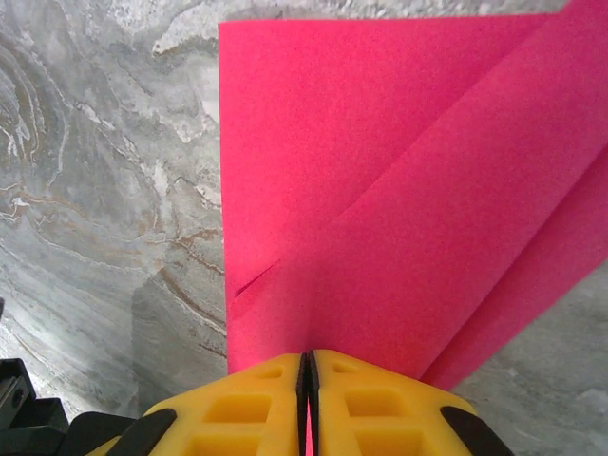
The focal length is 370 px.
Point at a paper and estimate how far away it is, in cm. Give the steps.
Pixel: (406, 156)
Opposite edges: (413, 20), (421, 376)
Size in the image = √((421 − 413)² + (376 − 20)²) = 356 px
Physical size ≈ 7.0 cm
Depth = focal length × physical size ÷ size in the image = 370 × 7.0 ÷ 356 = 7.3 cm
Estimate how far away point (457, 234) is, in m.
0.068
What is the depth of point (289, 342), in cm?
9.6
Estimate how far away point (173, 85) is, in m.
0.092
